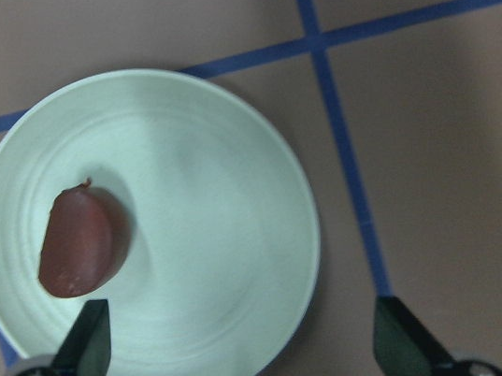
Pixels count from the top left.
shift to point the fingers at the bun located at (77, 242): Left: 0.081 m and up: 0.002 m.
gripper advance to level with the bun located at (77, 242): 0.073 m.
